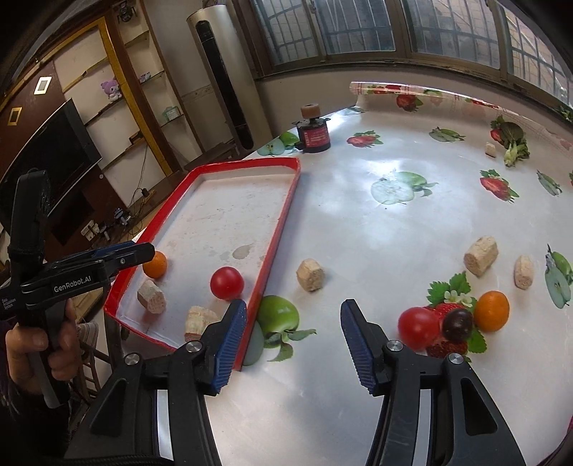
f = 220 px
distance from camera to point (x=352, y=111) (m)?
approximately 0.503 m
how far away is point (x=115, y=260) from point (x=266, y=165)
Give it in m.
approximately 0.275 m
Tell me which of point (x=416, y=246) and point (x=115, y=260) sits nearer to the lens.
point (x=115, y=260)
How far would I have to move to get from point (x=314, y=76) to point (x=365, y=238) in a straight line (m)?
approximately 1.686 m
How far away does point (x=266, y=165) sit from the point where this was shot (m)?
approximately 0.347 m
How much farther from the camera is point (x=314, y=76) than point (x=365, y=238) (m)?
approximately 1.083 m
